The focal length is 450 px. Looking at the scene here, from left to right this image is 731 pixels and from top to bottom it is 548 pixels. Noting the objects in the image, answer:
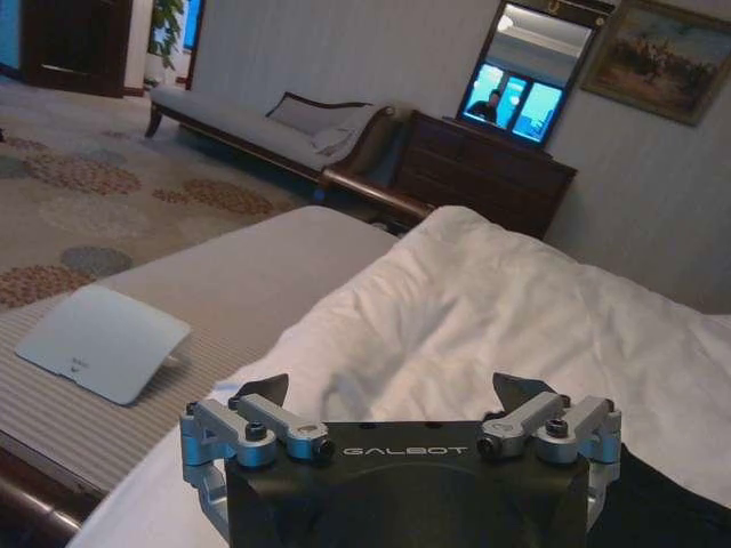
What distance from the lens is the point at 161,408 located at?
62.8 cm

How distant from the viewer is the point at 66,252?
1.69m

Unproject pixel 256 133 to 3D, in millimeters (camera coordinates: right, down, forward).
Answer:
(-771, -1035, 3121)

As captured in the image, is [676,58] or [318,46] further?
[318,46]

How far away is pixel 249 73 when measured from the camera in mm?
3673

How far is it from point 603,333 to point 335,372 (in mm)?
724

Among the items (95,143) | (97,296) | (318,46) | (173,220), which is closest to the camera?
(97,296)

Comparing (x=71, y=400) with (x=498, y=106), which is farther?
(x=498, y=106)

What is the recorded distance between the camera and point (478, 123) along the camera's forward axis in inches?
130.42

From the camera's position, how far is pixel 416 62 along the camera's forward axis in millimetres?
3322

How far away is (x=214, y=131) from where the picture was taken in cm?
321.3

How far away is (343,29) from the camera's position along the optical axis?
11.115 feet

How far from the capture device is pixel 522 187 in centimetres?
293.7

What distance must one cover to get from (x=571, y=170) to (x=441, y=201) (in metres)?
0.84

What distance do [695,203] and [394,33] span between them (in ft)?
8.01

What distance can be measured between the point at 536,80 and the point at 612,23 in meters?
0.55

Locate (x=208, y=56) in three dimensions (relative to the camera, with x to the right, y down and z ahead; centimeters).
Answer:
(-132.0, -187.5, 371.6)

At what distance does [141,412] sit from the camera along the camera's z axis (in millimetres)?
609

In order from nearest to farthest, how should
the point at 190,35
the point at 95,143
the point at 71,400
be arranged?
the point at 71,400, the point at 95,143, the point at 190,35

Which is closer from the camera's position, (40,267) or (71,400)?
(71,400)

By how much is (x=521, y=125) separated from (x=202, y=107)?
227.7 cm

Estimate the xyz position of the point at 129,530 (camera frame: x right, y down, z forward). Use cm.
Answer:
(-15.8, 16.4, 29.7)

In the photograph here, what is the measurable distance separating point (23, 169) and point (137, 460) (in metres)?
2.27
